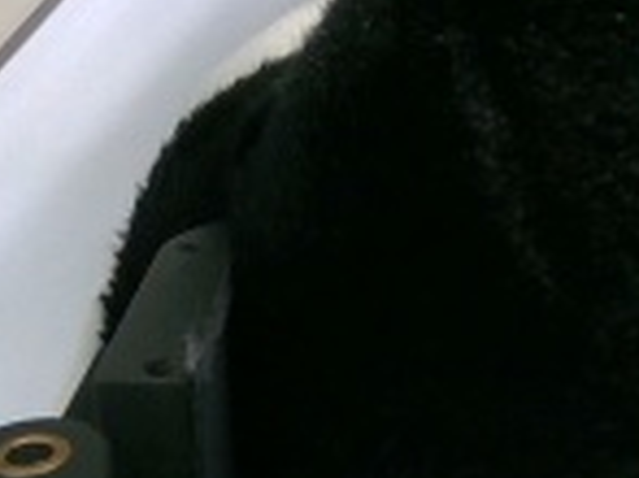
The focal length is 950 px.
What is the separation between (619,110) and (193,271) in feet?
0.142

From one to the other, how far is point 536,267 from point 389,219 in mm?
12

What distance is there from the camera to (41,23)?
31.1 cm

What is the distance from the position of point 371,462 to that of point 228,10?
0.857 ft

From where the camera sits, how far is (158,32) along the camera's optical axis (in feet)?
1.027

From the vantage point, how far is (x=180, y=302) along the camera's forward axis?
86mm

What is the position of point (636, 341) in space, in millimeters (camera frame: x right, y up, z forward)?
(23, -7, 68)

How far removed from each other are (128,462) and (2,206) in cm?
20.7

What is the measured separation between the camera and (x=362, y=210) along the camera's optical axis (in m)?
0.075

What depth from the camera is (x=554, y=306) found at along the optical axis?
0.068 m

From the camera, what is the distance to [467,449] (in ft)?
0.255

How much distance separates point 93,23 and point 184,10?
3.0 centimetres

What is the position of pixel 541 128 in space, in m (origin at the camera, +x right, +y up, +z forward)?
(0.016, 0.008, 0.067)

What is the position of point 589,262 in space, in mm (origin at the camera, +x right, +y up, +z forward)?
(19, -2, 67)

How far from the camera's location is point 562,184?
67mm

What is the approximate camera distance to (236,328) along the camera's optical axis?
3.46 inches

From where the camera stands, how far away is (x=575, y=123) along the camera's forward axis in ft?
0.220
